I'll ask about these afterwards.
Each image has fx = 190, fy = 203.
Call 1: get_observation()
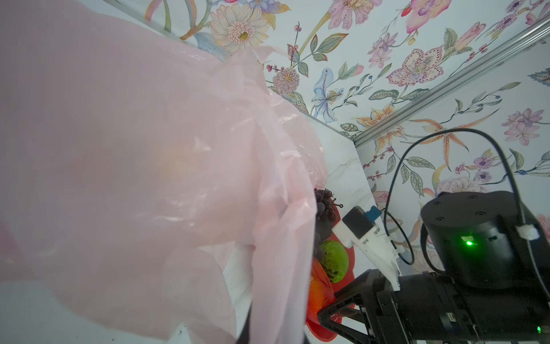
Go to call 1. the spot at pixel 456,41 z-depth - 55.6 centimetres
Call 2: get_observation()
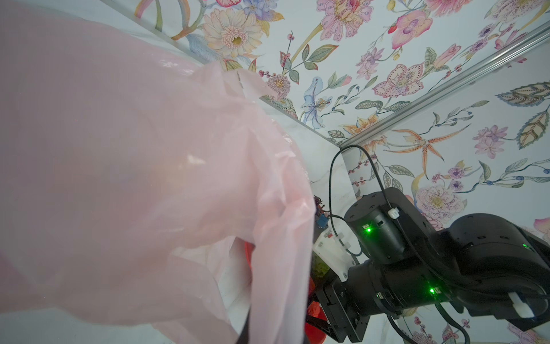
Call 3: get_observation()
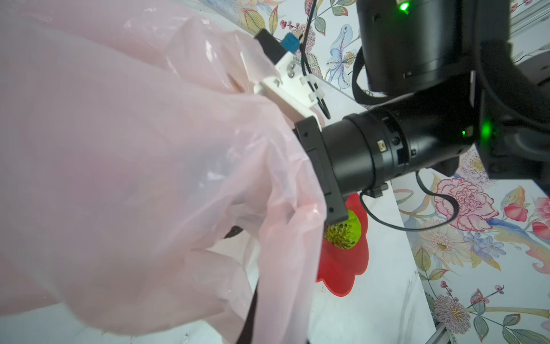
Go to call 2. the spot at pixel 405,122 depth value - 76.6 centimetres
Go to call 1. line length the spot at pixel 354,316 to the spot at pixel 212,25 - 57.2 centimetres
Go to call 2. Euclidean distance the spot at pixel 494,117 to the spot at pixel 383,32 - 44.1 centimetres
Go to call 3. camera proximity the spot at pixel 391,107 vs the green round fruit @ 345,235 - the spot at pixel 391,107
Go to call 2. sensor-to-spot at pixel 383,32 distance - 51.5 centimetres
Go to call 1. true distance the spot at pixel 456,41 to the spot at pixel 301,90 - 45.8 centimetres
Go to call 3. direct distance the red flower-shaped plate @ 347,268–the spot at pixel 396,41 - 33.4 centimetres
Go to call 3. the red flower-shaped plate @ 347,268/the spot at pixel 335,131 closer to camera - the spot at pixel 335,131
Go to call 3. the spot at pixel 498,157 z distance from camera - 10.5 centimetres
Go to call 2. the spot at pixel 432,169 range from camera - 67.4 centimetres
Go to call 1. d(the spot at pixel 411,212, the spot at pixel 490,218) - 63.8 centimetres
